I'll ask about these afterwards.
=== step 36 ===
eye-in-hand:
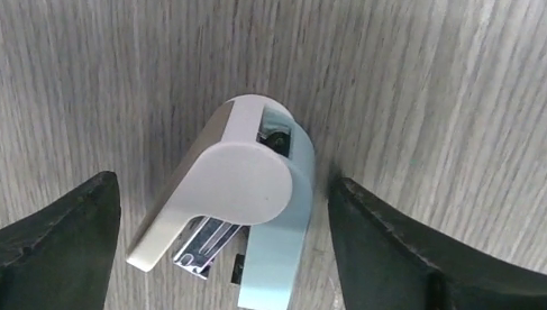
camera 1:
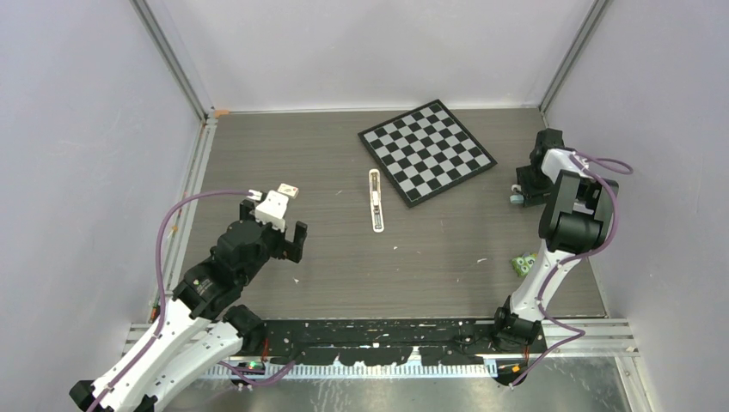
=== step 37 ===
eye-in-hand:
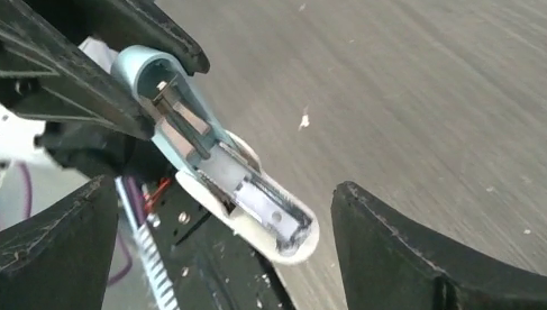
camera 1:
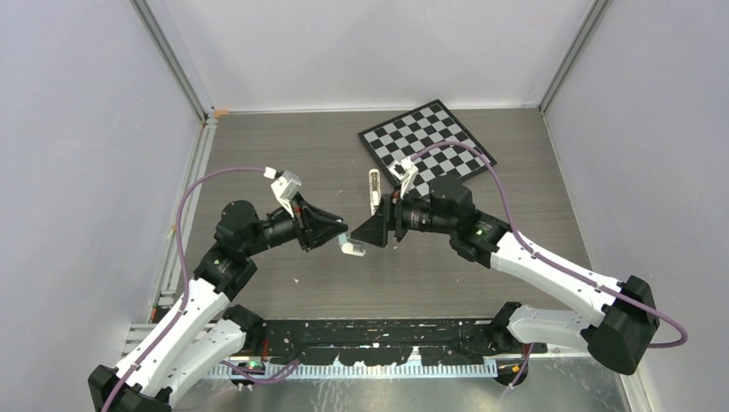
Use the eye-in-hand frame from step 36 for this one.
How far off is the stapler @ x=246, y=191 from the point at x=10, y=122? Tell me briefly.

The distance is about 87 mm.

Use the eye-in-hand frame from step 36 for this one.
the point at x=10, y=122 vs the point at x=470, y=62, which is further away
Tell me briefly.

My answer is the point at x=10, y=122.

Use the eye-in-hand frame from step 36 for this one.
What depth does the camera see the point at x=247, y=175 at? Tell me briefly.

It's roughly 119 mm from the lens.

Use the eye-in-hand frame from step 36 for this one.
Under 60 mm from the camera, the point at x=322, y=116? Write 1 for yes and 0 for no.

0

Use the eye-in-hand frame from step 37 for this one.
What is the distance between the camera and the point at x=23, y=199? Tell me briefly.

Roughly 720 mm from the viewpoint.

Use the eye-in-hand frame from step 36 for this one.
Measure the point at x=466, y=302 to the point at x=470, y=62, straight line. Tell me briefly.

Estimated: 80 mm.

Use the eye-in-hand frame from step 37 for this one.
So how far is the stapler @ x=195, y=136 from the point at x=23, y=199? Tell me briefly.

I get 650 mm.

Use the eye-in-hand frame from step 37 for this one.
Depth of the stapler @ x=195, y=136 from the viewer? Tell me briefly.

Looks like 182 mm.

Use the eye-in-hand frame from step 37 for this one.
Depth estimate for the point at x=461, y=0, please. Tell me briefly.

It's 385 mm away.

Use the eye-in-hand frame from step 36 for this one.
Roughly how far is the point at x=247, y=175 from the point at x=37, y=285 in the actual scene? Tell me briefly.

Roughly 53 mm in a straight line.

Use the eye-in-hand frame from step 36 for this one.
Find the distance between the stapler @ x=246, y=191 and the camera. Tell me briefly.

121 mm.

